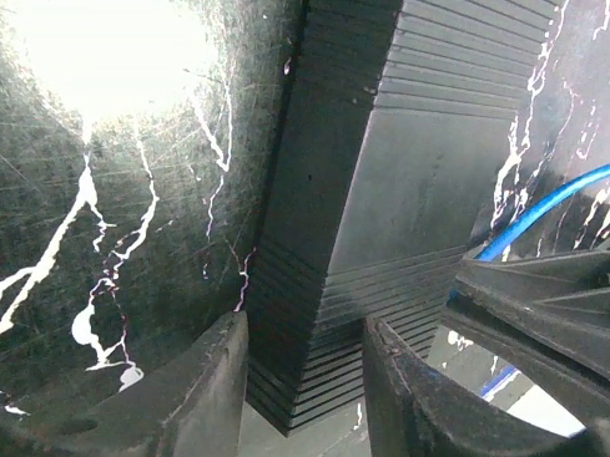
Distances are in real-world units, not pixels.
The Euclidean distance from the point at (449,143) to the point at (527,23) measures 36 millimetres.
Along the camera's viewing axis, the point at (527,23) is 138 millimetres out.
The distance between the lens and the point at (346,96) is 118 millimetres.
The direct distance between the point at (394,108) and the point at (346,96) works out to 11 millimetres.
